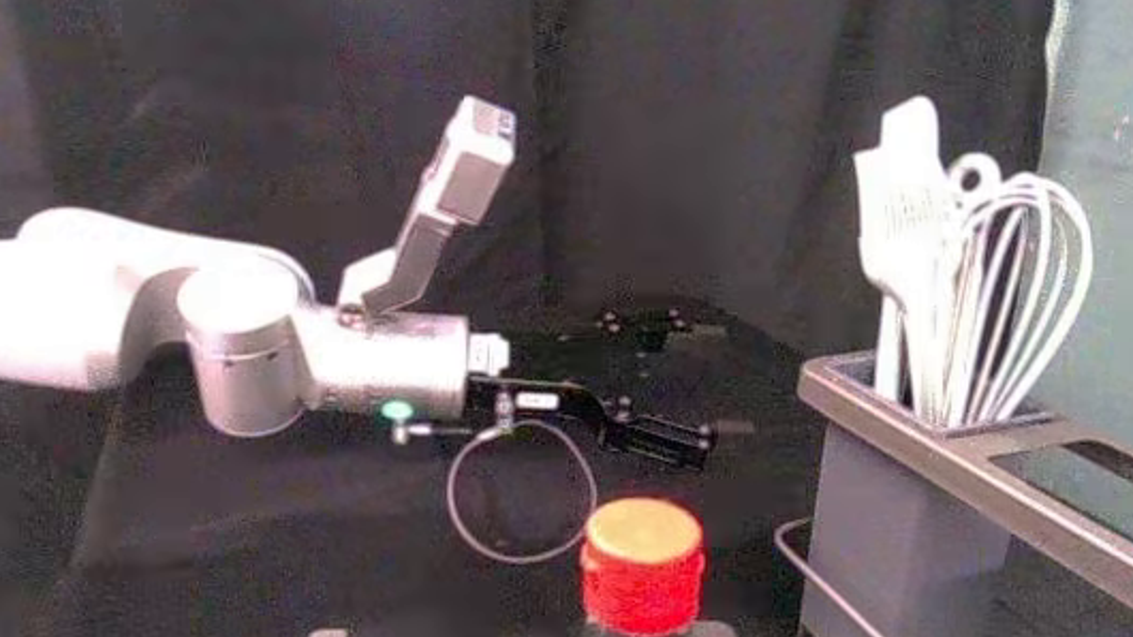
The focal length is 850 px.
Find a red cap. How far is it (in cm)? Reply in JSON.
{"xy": [642, 561], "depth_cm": 20.1}
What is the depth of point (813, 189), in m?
0.885
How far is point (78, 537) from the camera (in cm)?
53.2
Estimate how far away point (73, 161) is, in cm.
79.3
